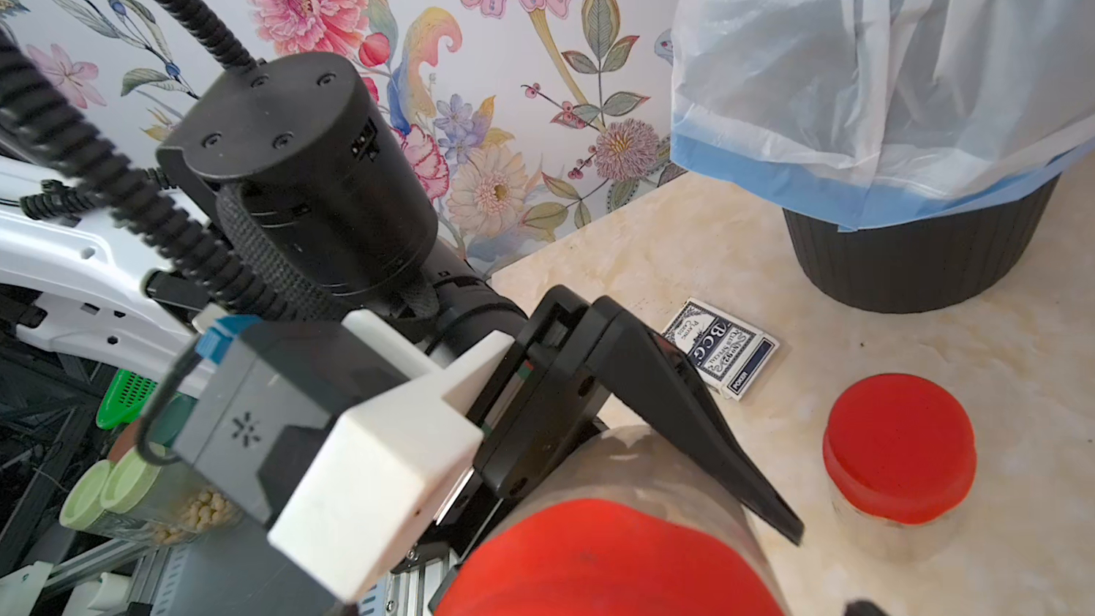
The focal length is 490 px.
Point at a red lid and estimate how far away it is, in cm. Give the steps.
Location: (900, 439)
Opposite edges: (882, 517), (921, 378)
Size in the image = √((921 - 882)² + (517 - 378)²) = 144 px
True size ≈ 7.1 cm
Distance = focal length × true size / size in the image = 490 × 7.1 / 144 = 24.2 cm
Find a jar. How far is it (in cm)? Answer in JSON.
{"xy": [169, 497], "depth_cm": 61.9}
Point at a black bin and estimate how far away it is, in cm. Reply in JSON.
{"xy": [910, 268], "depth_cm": 36.4}
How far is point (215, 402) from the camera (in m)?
0.089
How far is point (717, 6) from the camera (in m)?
0.259
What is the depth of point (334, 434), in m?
0.084
